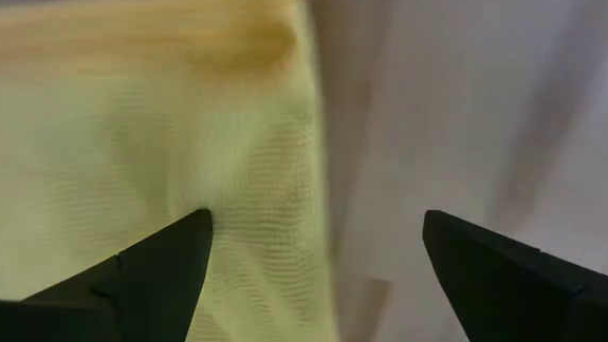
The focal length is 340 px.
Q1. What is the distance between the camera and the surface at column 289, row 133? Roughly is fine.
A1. 4 inches

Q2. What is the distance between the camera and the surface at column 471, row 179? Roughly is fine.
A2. 5 inches

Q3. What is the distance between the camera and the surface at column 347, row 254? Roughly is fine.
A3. 6 inches

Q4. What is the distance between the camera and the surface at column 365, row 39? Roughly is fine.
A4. 4 inches

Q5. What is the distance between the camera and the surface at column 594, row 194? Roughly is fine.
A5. 5 inches

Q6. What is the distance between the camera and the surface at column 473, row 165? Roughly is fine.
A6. 5 inches

